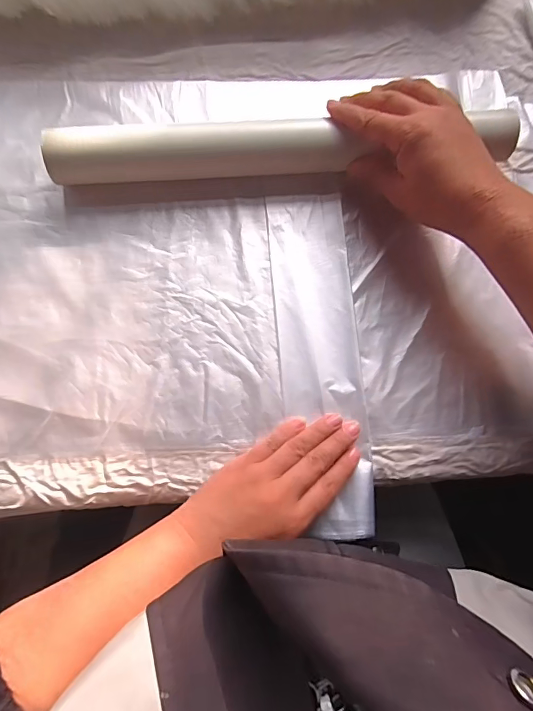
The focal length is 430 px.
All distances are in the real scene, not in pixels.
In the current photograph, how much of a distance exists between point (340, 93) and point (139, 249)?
20.9 cm

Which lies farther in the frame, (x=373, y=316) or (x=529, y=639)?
(x=373, y=316)

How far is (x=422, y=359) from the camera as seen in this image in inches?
13.25

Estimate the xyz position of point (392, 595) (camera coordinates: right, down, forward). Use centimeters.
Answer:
(4.3, 8.1, 14.4)

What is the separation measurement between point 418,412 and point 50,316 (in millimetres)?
291

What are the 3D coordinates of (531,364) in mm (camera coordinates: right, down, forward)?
(207, 7, 335)

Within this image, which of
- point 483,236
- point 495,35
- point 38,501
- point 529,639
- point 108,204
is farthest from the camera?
point 495,35

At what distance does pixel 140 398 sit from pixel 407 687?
0.25 metres

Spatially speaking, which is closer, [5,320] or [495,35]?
[5,320]

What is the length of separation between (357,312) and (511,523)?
1.028 feet

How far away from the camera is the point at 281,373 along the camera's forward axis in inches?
12.89

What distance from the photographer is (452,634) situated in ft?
0.45

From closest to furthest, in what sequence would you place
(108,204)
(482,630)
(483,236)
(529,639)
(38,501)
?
(482,630) < (529,639) < (483,236) < (38,501) < (108,204)

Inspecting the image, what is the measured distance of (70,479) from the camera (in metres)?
0.31

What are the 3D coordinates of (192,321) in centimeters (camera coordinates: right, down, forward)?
(-5.8, -2.6, 33.2)

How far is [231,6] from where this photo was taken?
1.252ft

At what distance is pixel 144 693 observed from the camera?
17.6 cm

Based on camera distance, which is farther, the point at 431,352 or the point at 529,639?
the point at 431,352

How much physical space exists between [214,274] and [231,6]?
0.818 feet

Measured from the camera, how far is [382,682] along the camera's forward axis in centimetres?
12.4

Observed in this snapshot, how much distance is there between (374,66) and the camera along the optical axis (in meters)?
0.38

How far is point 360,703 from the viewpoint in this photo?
4.89 inches

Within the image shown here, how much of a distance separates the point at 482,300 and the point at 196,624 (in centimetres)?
30.7
